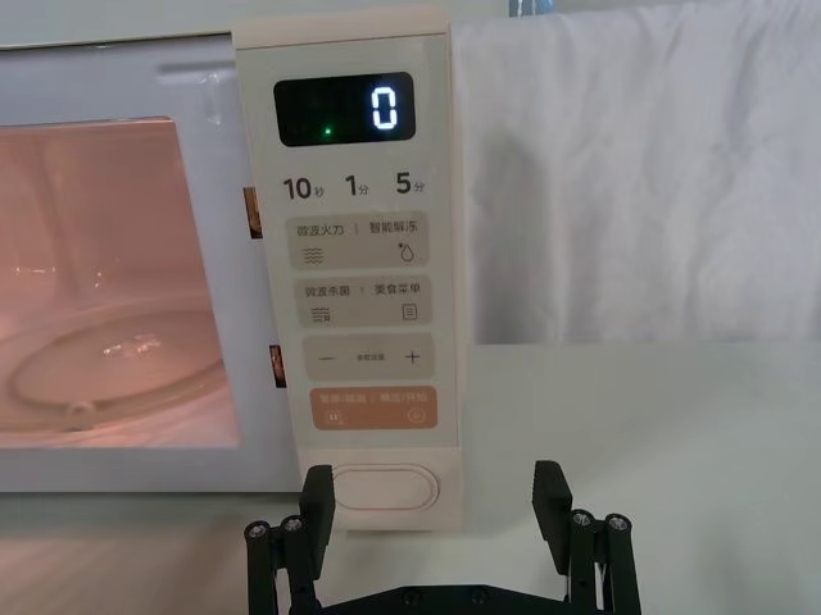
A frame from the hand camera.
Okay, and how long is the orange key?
58 mm.
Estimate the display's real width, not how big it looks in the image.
24 mm.
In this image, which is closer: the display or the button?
The display.
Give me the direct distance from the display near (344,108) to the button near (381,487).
177 mm.
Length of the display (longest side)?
53 mm.
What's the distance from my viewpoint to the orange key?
236 mm.
